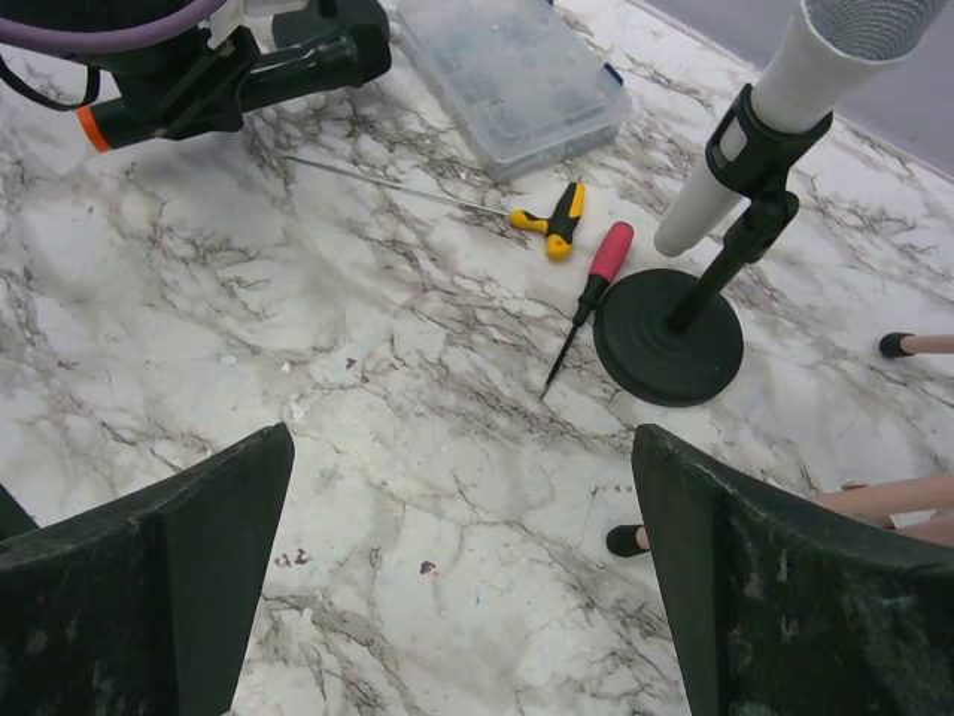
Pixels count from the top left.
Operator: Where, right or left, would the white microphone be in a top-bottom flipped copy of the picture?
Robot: Right.
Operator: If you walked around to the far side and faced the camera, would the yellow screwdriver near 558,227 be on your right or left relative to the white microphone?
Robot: Right.
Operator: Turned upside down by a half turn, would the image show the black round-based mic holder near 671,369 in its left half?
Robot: Yes.
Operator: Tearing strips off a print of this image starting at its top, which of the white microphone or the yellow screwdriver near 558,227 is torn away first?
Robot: The white microphone.
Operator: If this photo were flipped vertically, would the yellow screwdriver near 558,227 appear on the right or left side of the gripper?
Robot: Right.
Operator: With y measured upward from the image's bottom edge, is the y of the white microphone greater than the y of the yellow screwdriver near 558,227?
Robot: Yes.
